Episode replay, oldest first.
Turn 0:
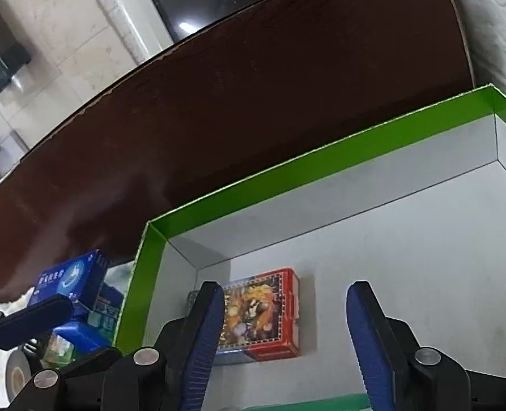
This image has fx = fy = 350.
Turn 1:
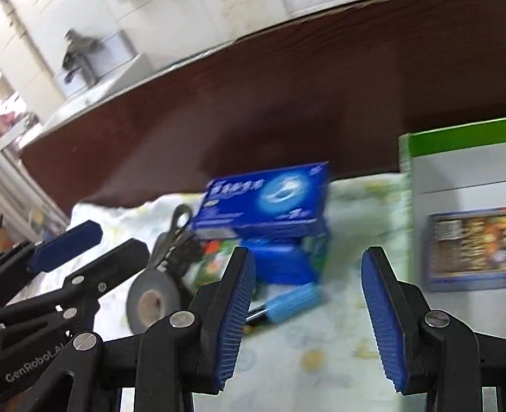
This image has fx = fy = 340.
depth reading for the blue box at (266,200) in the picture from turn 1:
0.245 m
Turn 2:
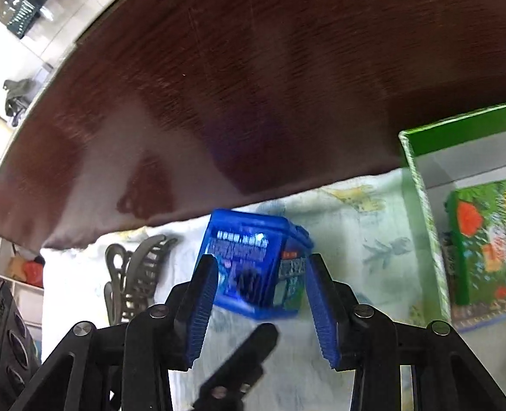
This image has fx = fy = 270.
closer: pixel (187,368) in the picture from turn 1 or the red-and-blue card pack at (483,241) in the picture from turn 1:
pixel (187,368) in the picture from turn 1
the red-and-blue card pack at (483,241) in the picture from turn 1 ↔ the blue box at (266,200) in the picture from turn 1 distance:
0.159 m
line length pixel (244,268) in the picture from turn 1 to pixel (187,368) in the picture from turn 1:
0.043 m
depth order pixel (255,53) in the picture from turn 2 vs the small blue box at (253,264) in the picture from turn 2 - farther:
the small blue box at (253,264) in the picture from turn 2
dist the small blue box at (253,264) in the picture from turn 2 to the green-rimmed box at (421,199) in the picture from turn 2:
0.086 m
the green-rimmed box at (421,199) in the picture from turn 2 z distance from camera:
0.089 m
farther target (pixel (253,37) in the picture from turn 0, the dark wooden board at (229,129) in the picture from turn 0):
the dark wooden board at (229,129) in the picture from turn 0
